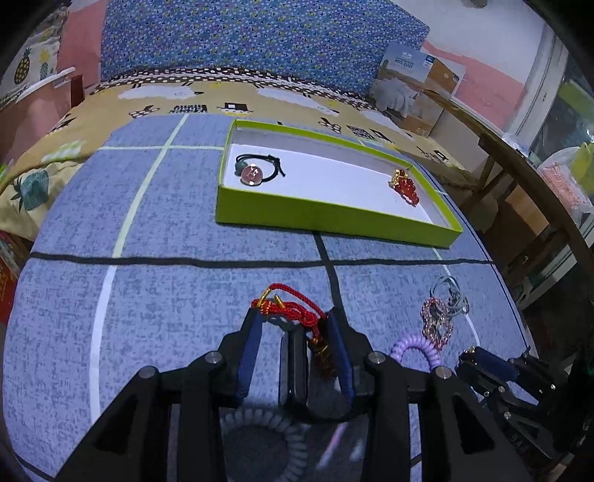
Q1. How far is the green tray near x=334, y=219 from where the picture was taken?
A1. I'd say 0.181 m.

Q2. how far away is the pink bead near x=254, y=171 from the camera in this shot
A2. Roughly 0.203 m.

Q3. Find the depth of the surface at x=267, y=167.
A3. Close to 0.233 m.

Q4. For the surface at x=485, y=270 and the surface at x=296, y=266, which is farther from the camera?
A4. Probably the surface at x=485, y=270.

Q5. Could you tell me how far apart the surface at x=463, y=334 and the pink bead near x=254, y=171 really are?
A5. I get 0.257 m.

